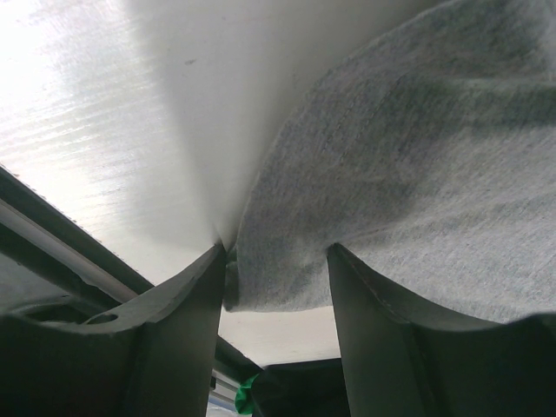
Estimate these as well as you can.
**How far back from the lens is the spot at pixel (497, 244)?**
151 mm

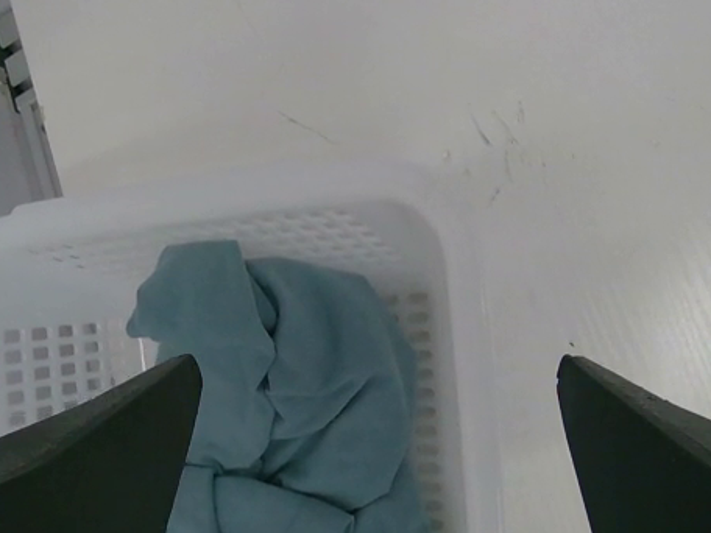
**How far back from the lens is the spot at pixel (693, 390)?**
257 mm

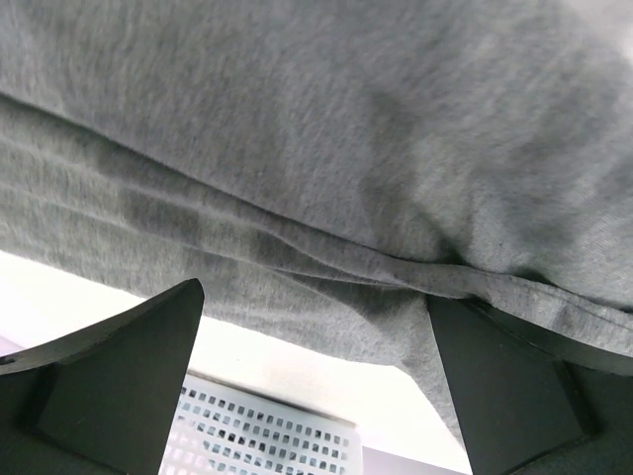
**How far back from the lens is the spot at pixel (629, 136)?**
81 mm

